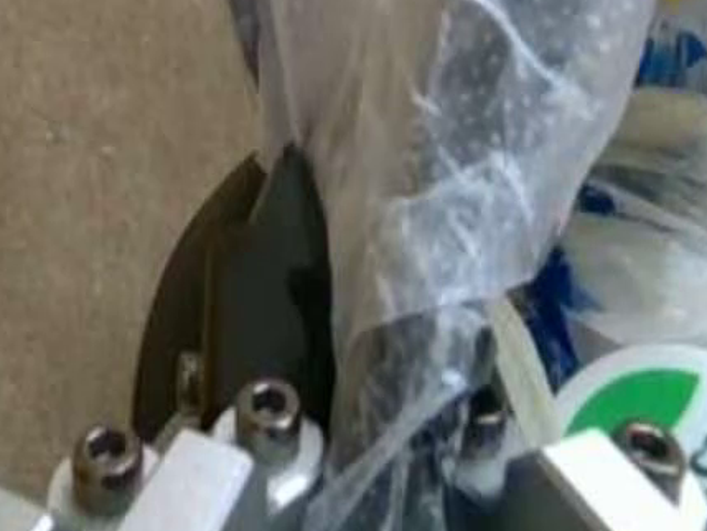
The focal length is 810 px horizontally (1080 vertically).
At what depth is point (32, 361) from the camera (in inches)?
16.40

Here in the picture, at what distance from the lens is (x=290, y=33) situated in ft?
0.46

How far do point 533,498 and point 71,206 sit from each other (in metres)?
0.39

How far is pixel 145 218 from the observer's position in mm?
459

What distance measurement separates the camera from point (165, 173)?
1.544ft

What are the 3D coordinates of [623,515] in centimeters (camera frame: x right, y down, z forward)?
(2.8, 2.0, 9.1)

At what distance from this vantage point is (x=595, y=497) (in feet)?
0.30

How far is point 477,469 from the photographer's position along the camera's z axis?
4.34 inches

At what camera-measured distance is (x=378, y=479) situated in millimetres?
106

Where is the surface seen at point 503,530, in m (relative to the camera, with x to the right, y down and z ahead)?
(0.019, 0.025, 0.107)

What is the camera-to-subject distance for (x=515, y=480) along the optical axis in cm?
10.4

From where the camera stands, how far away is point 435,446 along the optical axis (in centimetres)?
10.7

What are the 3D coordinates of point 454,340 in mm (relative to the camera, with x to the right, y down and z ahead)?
(12, 7, 106)
